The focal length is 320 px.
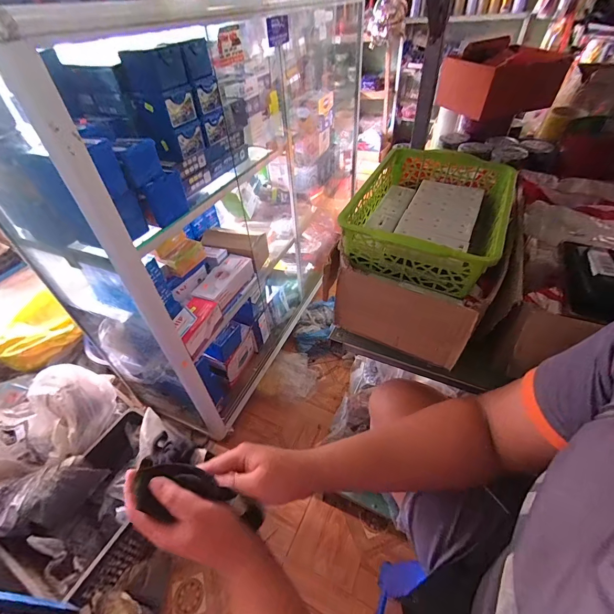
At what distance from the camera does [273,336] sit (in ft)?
4.720

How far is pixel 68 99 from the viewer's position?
0.715 metres

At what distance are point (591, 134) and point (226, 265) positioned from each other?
97.7 cm

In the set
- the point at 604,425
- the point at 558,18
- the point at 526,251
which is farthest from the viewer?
the point at 558,18

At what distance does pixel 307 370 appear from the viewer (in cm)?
135.9

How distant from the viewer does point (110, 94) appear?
69.0 cm

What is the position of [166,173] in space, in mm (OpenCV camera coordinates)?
(-304, -289, 692)

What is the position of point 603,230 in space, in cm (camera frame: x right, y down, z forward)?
(49.8, -12.8, 53.8)

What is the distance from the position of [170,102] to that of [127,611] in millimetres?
1170

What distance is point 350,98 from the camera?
2.186 m

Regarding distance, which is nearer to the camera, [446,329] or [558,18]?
[446,329]

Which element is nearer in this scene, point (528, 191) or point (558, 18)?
point (528, 191)

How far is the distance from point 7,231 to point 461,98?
1.118 meters

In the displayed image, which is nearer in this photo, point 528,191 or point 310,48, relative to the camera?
point 528,191

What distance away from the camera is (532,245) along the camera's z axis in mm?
504

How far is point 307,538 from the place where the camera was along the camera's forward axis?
941mm

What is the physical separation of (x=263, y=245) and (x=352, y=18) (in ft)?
6.913

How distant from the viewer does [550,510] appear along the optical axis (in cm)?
25.1

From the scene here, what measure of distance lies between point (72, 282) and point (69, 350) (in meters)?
0.733

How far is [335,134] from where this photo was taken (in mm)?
2519

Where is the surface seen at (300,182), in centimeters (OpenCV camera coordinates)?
(-2.7, -52.0, 133.3)

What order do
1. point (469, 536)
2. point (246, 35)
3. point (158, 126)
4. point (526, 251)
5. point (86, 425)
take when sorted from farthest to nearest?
point (246, 35) > point (86, 425) > point (158, 126) > point (526, 251) > point (469, 536)

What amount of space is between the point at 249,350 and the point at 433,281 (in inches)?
37.34
